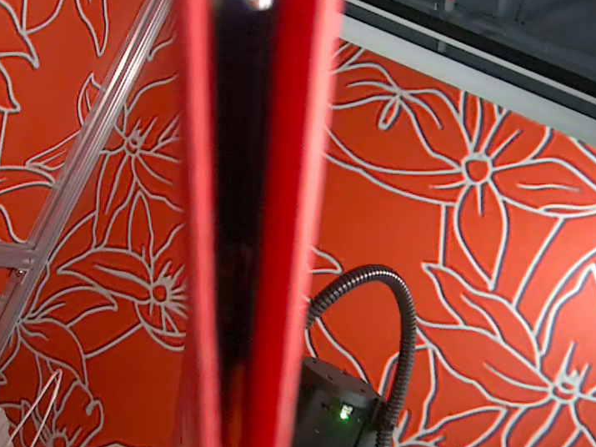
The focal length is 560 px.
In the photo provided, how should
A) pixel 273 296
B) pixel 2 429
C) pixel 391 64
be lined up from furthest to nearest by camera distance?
pixel 391 64 → pixel 2 429 → pixel 273 296

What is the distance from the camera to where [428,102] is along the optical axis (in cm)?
86.8

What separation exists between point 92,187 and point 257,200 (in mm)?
968

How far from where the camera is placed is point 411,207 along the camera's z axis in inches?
33.70

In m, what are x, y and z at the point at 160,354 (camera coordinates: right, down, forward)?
(-0.231, 0.204, 0.906)

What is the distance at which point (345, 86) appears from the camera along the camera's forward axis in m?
0.89

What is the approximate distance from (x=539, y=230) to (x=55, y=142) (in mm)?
755

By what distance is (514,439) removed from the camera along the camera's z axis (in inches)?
31.52

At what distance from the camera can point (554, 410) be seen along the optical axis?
0.80 meters

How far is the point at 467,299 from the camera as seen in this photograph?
830 mm

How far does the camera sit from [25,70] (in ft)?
2.53

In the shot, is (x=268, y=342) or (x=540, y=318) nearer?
(x=268, y=342)

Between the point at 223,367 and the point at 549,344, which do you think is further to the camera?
the point at 549,344

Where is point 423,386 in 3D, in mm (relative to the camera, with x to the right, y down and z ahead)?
(174, 218, 828)

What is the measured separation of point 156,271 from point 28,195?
24.8cm

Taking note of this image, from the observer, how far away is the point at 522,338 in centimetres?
81.2

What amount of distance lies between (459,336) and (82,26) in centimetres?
71.3

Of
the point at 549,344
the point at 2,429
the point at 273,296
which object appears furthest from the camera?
the point at 549,344

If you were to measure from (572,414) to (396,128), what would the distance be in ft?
1.43

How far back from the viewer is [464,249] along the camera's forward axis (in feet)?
2.75

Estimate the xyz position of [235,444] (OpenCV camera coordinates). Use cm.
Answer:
(-0.8, 2.6, 7.0)

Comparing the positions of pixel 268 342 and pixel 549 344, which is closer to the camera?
pixel 268 342

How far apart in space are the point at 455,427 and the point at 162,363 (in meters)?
0.45
